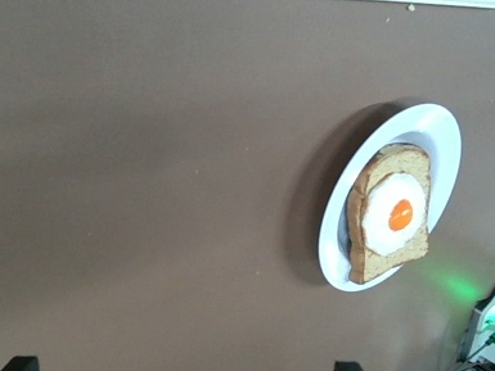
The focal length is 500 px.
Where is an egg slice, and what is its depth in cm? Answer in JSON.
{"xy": [396, 202], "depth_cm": 51.9}
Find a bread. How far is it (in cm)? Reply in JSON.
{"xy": [399, 157], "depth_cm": 51.6}
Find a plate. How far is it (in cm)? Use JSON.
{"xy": [427, 125], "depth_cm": 51.7}
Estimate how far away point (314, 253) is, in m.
0.545
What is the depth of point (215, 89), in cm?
37.6
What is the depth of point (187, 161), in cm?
39.0
